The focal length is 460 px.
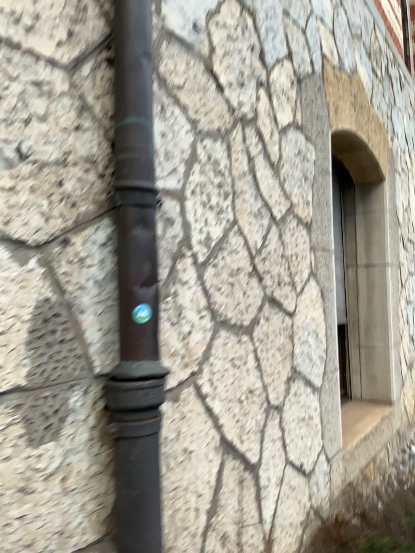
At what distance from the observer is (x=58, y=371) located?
3.42 ft

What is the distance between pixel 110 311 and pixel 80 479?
40 cm

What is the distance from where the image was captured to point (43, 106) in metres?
1.03

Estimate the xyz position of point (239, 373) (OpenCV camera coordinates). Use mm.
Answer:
(123, 382, 1708)

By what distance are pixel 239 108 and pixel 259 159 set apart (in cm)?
23

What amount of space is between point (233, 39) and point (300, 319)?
127 centimetres

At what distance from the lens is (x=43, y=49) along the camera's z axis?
104cm

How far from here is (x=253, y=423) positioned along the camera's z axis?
174 cm

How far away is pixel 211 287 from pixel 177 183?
37cm

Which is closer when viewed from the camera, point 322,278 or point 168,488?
point 168,488

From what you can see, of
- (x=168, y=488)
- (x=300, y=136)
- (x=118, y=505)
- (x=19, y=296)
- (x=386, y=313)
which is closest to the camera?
(x=19, y=296)

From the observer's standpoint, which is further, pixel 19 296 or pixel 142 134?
pixel 142 134

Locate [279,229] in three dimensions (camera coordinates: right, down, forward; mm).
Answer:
(322, -185, 2059)

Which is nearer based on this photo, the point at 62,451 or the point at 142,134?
the point at 62,451

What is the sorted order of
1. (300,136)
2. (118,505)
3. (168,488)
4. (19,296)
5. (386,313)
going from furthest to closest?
(386,313), (300,136), (168,488), (118,505), (19,296)

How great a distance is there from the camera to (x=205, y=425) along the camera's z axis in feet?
4.93

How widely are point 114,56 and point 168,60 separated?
0.98 ft

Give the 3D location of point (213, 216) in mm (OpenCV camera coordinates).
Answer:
(26, -190, 1609)

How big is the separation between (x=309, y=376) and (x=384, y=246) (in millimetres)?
1895

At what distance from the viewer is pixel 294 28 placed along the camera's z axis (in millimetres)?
2350

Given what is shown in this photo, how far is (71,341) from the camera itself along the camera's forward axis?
107cm

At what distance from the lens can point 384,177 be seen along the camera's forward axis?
369cm

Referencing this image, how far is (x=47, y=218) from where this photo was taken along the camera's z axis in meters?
1.03
